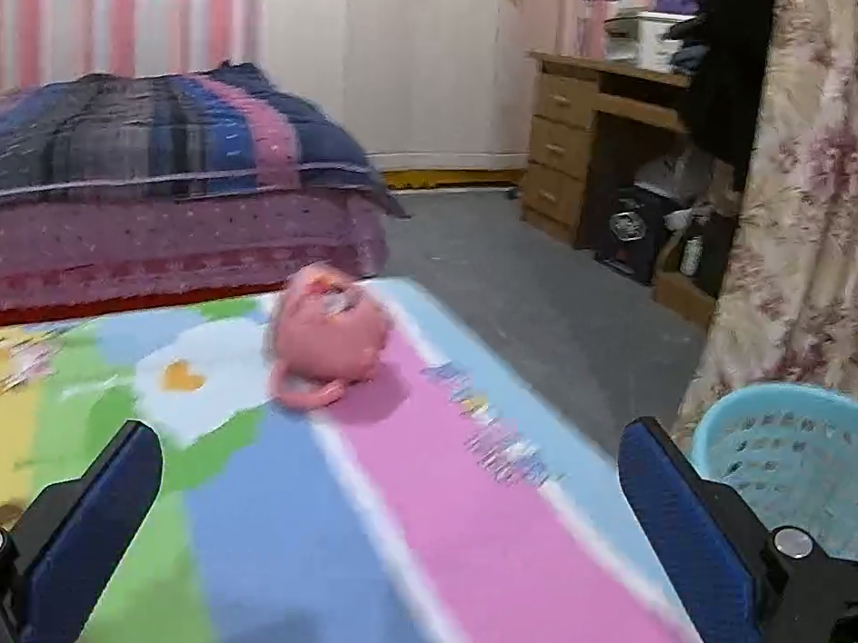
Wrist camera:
* **true width of the pink pig toy (centimeters):** 7.7
* **sensor-to-pink pig toy distance (centimeters):** 37.7
